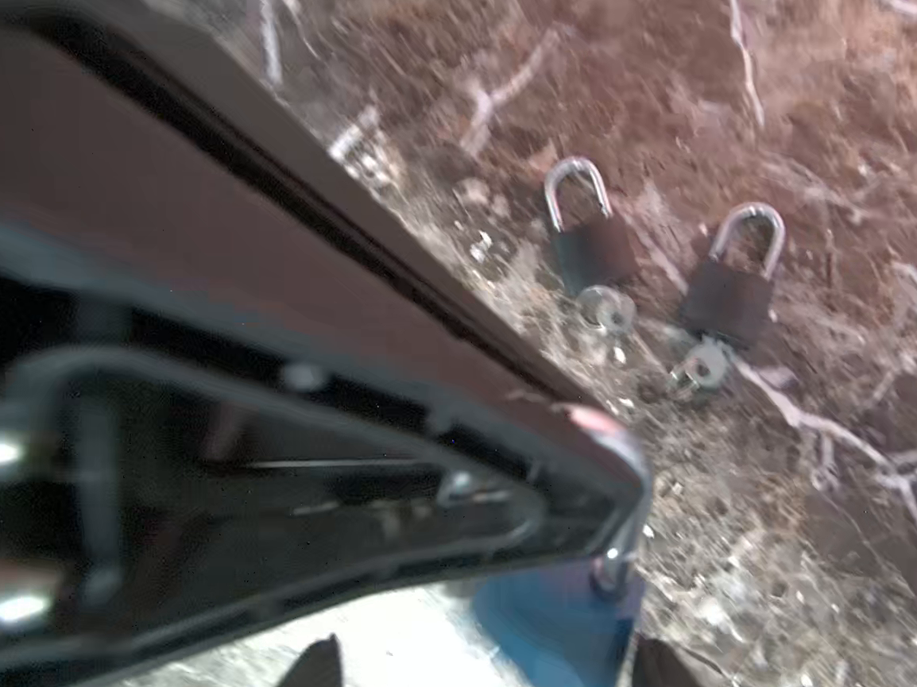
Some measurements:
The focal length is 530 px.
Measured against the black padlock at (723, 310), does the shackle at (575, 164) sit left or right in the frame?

Left

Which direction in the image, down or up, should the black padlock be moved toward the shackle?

Up

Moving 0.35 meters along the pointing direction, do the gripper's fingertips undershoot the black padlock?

No

